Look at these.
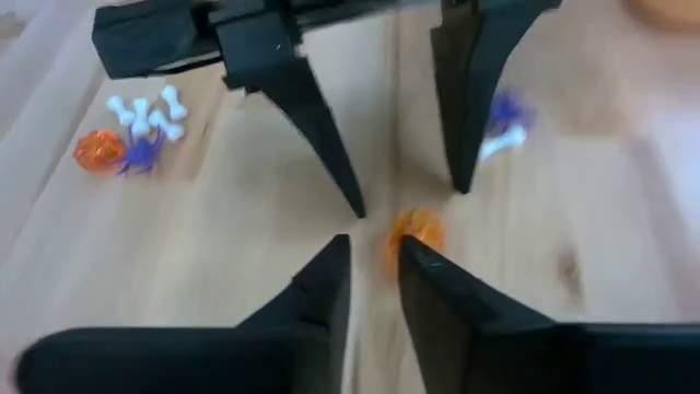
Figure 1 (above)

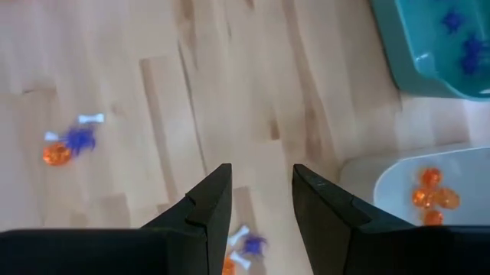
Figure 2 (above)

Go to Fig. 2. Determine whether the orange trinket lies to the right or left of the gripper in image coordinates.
left

